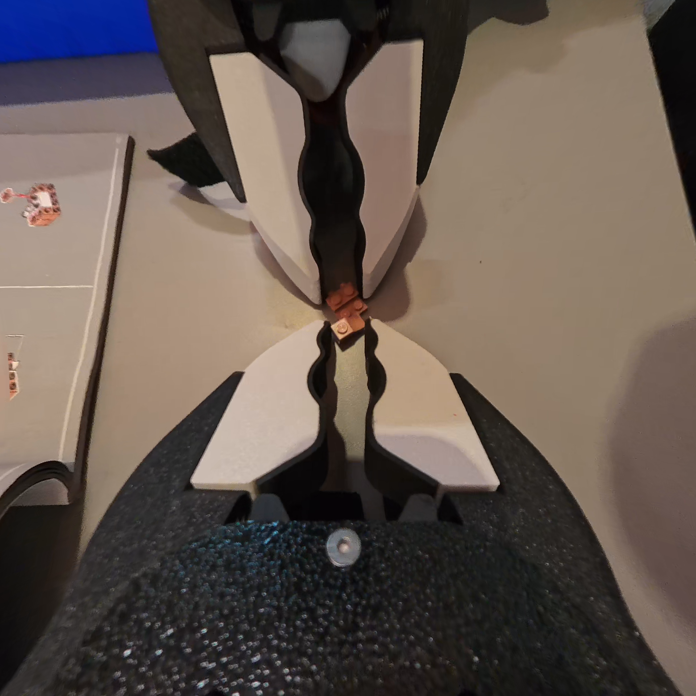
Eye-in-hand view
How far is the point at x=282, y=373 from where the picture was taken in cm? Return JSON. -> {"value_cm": 9.4}
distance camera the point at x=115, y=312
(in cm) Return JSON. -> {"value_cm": 15.1}
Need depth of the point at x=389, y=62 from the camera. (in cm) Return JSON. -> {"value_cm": 9.5}
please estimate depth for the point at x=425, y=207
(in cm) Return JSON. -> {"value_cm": 16.7}
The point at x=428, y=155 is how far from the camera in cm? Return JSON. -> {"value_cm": 11.1}
